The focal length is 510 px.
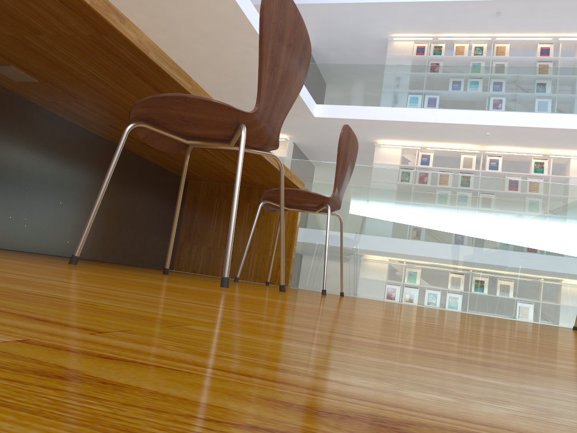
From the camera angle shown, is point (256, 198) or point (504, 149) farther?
point (504, 149)

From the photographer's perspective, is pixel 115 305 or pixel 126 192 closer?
pixel 115 305

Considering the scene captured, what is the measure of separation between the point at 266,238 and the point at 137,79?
5.08 ft

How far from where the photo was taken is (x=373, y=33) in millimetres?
9400

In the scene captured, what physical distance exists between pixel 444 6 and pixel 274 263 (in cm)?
696

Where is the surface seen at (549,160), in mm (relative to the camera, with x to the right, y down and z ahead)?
(4395, -944, 8573)

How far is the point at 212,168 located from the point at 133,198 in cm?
43

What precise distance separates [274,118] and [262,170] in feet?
4.13

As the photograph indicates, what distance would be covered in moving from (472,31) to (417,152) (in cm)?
226

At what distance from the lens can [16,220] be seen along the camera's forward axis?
74.8 inches

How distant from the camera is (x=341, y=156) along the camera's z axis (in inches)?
81.3

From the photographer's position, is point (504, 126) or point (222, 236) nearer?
point (222, 236)

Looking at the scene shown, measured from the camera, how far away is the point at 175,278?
3.89 ft

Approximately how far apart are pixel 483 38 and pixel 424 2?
1.48 metres

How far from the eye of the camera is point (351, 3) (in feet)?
28.0

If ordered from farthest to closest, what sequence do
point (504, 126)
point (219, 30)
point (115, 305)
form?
point (504, 126) → point (219, 30) → point (115, 305)

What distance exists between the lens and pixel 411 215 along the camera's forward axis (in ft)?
9.54

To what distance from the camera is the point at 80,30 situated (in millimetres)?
1246

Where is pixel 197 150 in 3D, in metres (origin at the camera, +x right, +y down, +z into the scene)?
(-0.42, -0.30, 2.32)

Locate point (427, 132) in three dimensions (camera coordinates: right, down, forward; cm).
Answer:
(227, -137, 834)

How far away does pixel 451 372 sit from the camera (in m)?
0.21

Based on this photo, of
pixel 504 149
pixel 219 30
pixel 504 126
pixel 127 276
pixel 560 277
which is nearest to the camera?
pixel 127 276

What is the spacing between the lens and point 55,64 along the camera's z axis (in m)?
1.49
